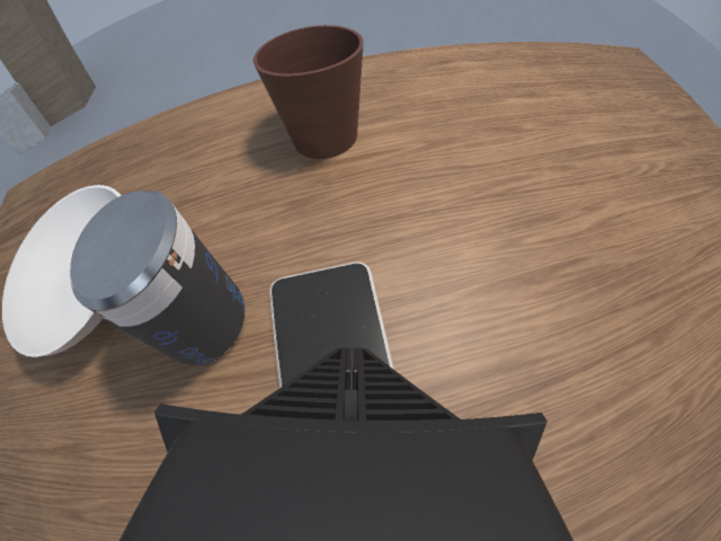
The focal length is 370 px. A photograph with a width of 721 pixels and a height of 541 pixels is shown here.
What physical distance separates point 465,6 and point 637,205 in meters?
2.604

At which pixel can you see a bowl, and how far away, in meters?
(45, 278), 0.277 meters

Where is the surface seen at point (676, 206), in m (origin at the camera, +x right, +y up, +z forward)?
(0.320, 0.064, 0.271)

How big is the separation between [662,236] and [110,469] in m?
0.503

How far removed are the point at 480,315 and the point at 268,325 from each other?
0.484ft

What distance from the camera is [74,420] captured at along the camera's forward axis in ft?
0.725

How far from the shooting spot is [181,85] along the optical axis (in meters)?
1.822

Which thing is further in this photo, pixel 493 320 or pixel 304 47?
pixel 304 47

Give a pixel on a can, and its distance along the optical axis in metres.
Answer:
[156, 280], 0.154 metres

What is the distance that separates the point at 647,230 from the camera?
26.2 centimetres

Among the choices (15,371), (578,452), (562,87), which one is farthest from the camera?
(562,87)

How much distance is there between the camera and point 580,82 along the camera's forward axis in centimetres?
36.9

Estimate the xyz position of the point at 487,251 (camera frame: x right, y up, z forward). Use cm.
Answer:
(9.5, 1.4, 26.5)

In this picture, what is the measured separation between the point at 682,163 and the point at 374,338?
0.406m

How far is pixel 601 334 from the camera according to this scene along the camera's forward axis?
0.225m

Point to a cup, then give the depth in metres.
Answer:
(317, 95), 0.250 metres

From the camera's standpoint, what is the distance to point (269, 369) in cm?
23.6

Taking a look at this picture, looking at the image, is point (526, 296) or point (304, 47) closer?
point (526, 296)

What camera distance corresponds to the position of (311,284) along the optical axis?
0.254 m

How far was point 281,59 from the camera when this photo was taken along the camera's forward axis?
28.2 centimetres
